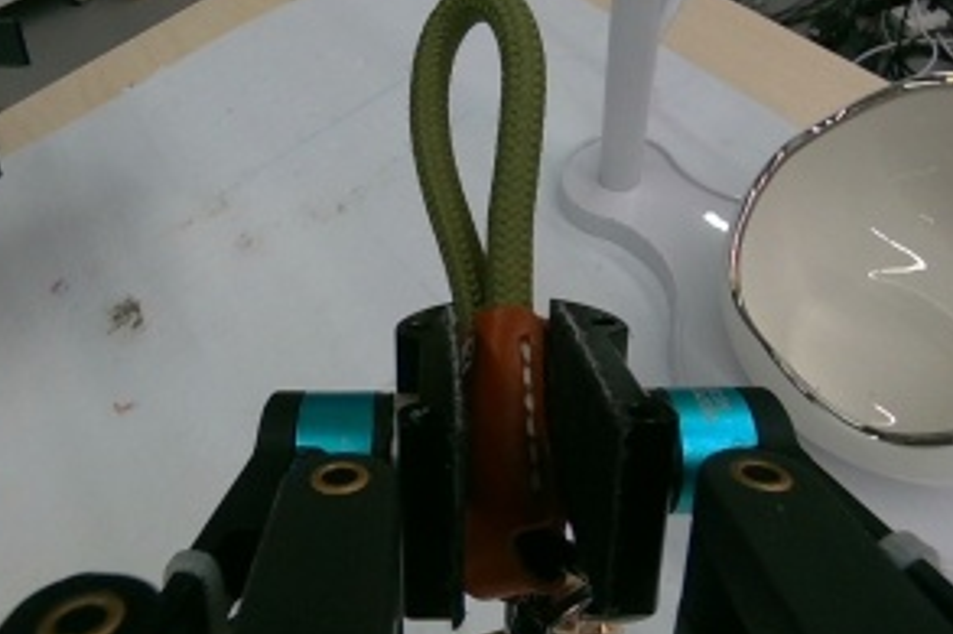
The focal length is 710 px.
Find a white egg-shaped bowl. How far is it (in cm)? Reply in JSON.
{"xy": [922, 310], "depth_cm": 28.0}
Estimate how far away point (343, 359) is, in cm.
33.6
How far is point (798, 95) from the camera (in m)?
0.39
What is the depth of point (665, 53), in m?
0.41
